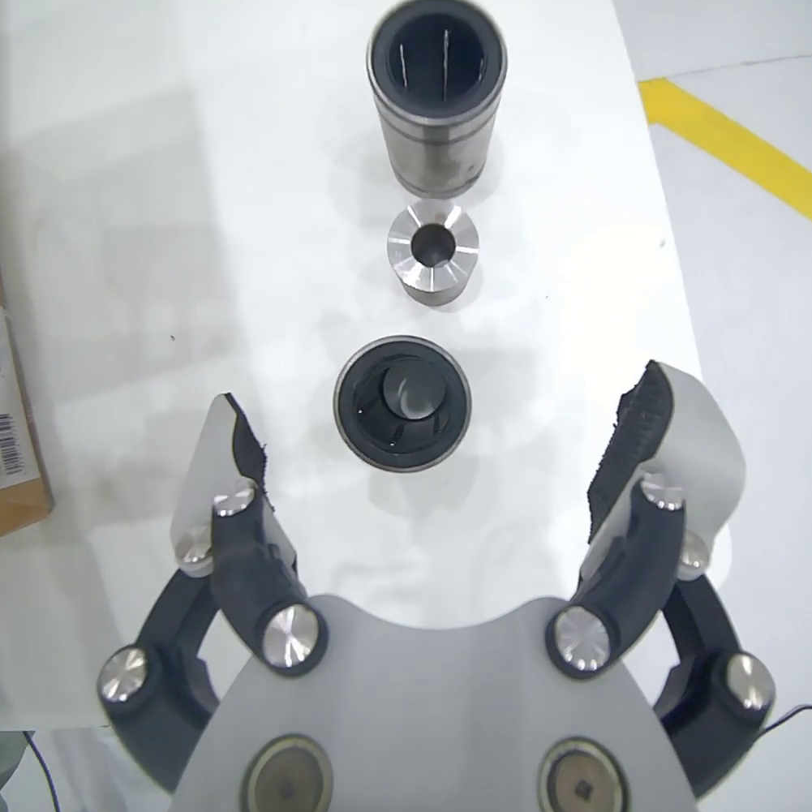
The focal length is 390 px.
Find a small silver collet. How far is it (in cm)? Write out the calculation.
Position in the image: (434, 253)
Edge pixels: (395, 273), (475, 228)
Span in pixels = sqrt((475 - 395)^2 + (273 - 228)^2) = 92 px
Real span: about 3.8 cm
Depth = focal length * real span / span in pixels = 390 * 3.8 / 92 = 16.1 cm
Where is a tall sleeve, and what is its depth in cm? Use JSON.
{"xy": [437, 114], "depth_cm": 13.4}
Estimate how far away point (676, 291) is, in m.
0.206
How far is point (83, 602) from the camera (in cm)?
21.2
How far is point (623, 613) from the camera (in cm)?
6.3
